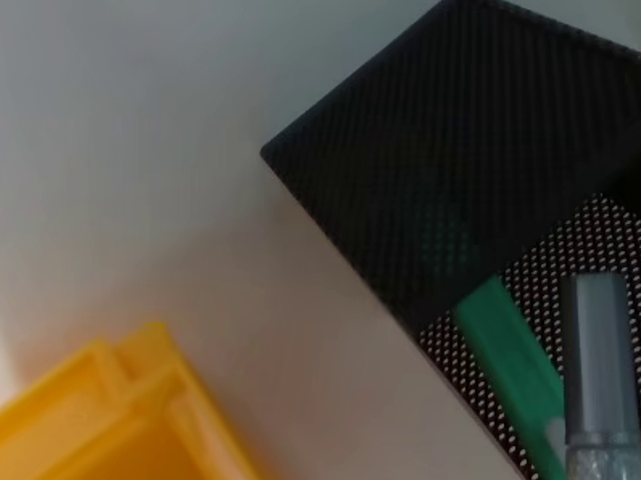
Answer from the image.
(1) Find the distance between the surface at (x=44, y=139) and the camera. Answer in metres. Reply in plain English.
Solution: About 0.249 m from the camera.
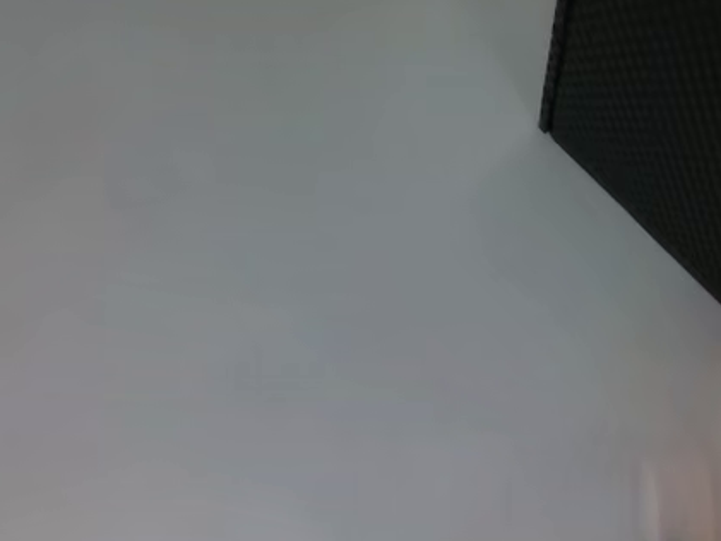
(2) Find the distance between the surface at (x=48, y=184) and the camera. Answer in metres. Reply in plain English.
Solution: About 0.246 m from the camera.
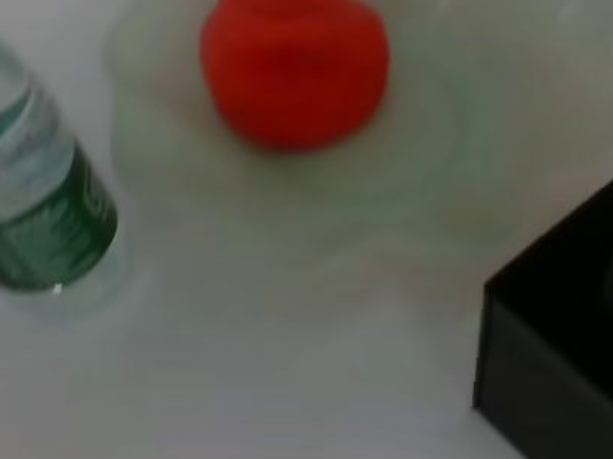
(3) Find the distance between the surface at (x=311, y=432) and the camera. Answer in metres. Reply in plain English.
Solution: About 0.354 m from the camera.
